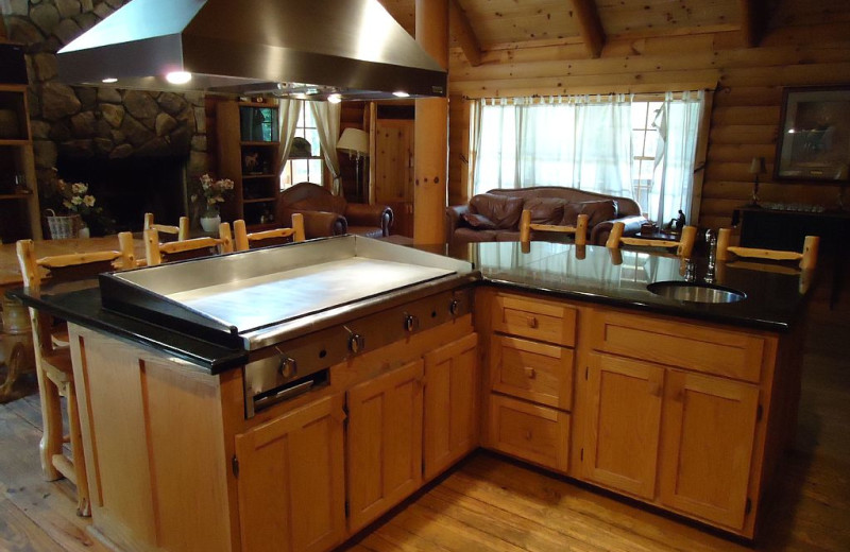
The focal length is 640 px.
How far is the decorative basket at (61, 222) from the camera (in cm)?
499.6
